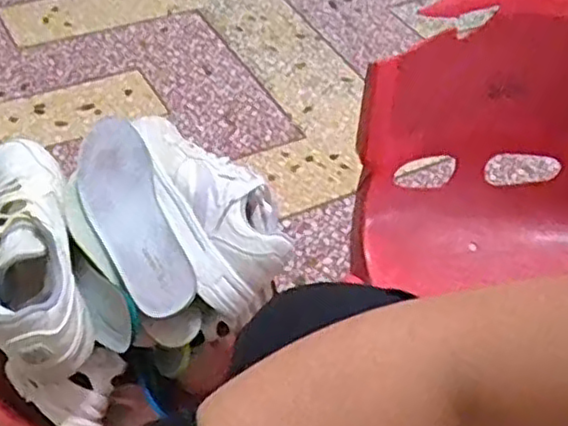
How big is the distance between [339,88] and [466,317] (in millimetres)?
1096

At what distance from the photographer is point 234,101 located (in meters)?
1.294

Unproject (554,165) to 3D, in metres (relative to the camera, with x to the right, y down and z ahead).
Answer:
(0.273, -0.048, 0.716)

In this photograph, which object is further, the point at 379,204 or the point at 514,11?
the point at 379,204

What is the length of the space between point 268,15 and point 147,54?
283 mm

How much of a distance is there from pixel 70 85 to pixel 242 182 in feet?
2.418

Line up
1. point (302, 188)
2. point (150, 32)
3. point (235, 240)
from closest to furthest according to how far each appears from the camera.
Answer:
point (235, 240), point (302, 188), point (150, 32)

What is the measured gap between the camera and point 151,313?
2.166 feet

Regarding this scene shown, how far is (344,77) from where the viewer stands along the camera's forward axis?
135.8 cm

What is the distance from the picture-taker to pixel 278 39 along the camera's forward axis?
144.6 centimetres

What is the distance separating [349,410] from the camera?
0.903 feet

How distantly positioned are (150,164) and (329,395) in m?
0.493

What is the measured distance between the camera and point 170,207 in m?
0.701

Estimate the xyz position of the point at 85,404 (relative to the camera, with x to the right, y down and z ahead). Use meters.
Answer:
(-0.205, 0.198, 0.721)

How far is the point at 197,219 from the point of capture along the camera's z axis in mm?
688

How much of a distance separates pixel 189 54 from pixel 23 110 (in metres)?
0.342

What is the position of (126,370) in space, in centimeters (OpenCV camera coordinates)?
(-16.6, 16.6, 73.6)

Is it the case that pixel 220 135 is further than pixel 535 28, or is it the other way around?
pixel 220 135

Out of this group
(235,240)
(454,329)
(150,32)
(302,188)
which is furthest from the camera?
(150,32)

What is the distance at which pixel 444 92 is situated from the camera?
2.202 feet

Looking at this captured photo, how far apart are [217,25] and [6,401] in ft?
3.193

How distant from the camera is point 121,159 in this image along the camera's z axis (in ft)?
2.430

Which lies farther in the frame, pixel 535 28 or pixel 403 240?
pixel 403 240
